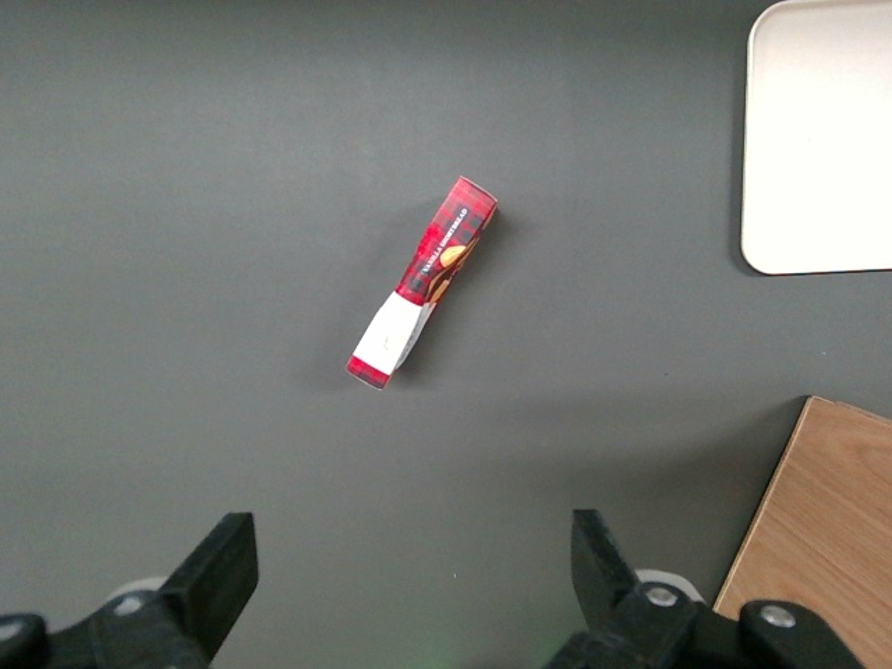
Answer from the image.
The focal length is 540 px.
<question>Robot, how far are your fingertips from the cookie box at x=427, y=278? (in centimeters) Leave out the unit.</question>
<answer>34.9</answer>
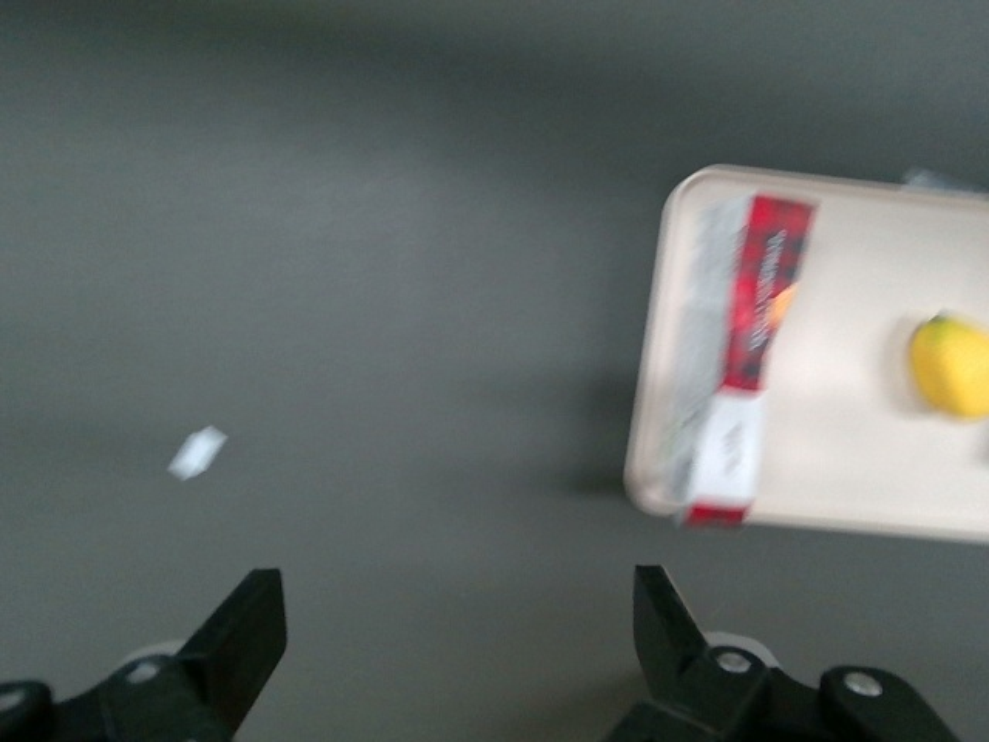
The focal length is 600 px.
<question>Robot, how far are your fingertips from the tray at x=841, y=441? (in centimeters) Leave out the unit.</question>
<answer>43.5</answer>
